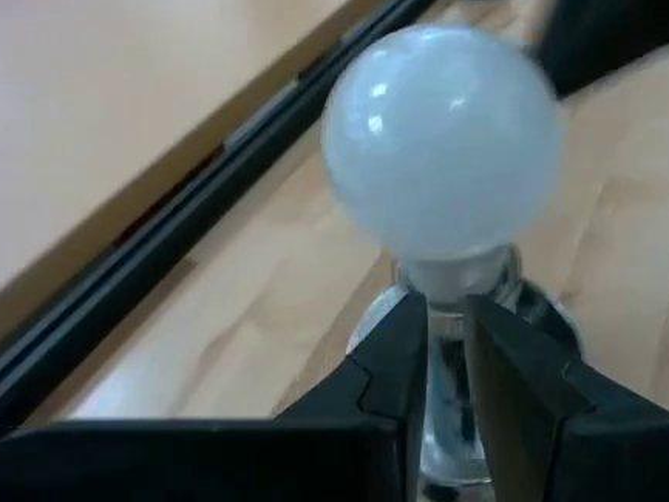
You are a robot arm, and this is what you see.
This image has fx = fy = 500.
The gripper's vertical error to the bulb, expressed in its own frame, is 39 millimeters up.
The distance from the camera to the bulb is 103 millimeters.
